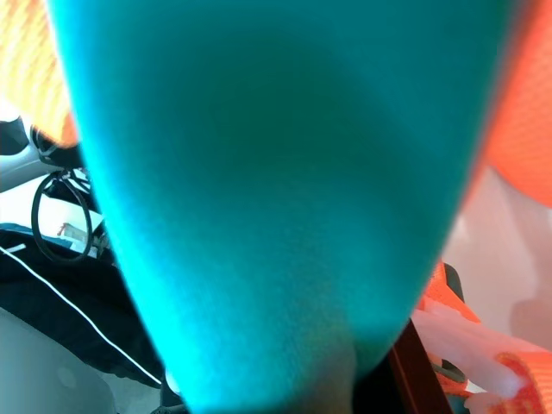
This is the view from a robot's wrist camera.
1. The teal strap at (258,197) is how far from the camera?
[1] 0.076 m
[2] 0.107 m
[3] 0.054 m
3
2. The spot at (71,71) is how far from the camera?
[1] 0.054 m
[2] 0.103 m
1
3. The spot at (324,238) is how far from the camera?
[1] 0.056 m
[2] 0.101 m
1
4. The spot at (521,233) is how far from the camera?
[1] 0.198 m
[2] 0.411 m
1
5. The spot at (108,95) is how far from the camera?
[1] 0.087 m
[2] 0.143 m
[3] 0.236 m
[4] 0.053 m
4
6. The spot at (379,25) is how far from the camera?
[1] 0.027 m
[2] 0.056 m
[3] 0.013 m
2
